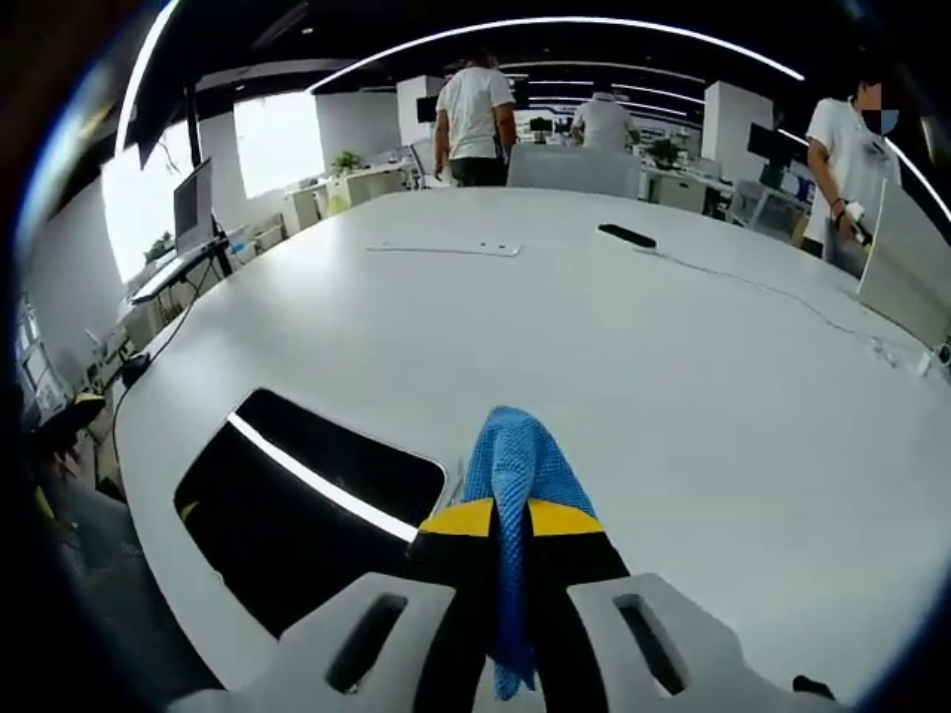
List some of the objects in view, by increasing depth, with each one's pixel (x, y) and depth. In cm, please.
black smartphone: [620, 232]; 48.4 cm
gray office chair: [531, 165]; 89.3 cm
gray office chair: [421, 152]; 183.8 cm
green potted plant: [664, 153]; 215.6 cm
black computer monitor: [425, 107]; 289.9 cm
green potted plant: [346, 161]; 322.1 cm

